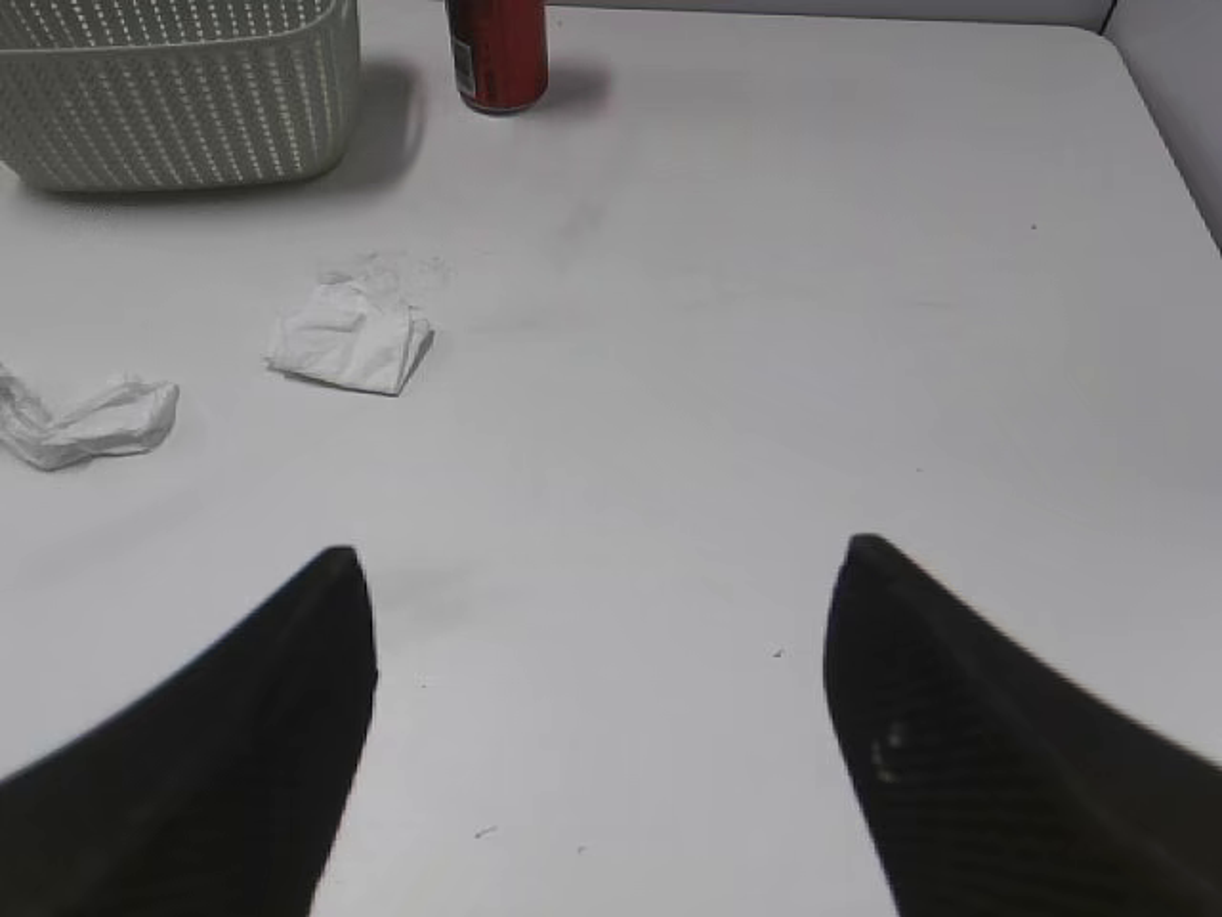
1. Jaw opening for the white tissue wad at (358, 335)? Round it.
0.06 m
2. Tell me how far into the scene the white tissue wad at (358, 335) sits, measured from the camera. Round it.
0.43 m
